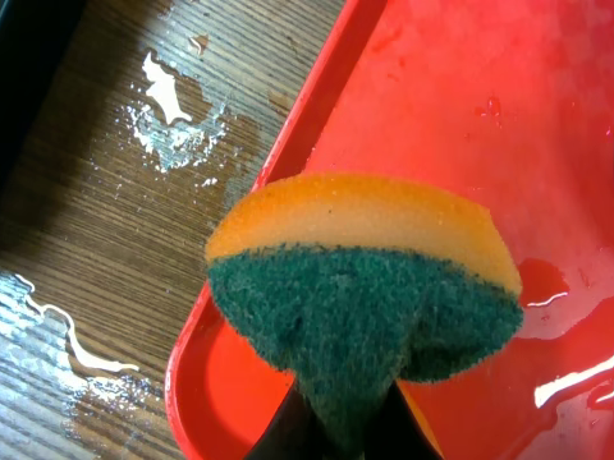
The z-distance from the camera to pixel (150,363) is 188 millimeters.
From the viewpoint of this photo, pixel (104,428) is 191 millimeters away.
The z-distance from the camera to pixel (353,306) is 67 millimeters.
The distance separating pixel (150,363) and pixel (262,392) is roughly 51 millimeters.
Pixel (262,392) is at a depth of 188 millimeters.
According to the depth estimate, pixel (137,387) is 189 millimeters from the camera.
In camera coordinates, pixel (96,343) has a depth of 188 millimeters.
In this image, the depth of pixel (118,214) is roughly 183 millimeters.
